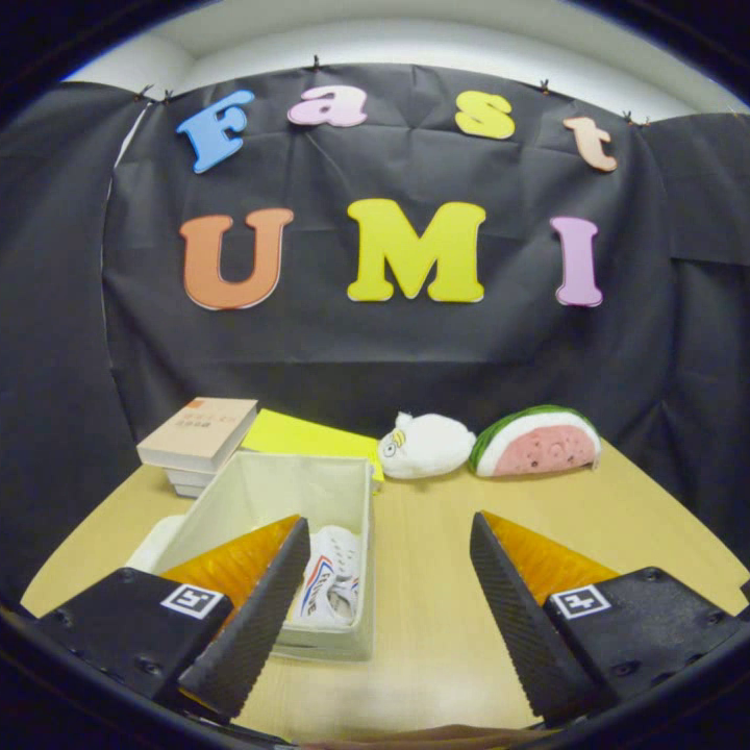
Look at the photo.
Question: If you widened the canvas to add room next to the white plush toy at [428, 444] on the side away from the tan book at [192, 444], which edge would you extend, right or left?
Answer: Right

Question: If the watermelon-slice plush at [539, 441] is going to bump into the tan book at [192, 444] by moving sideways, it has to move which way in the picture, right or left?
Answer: Left

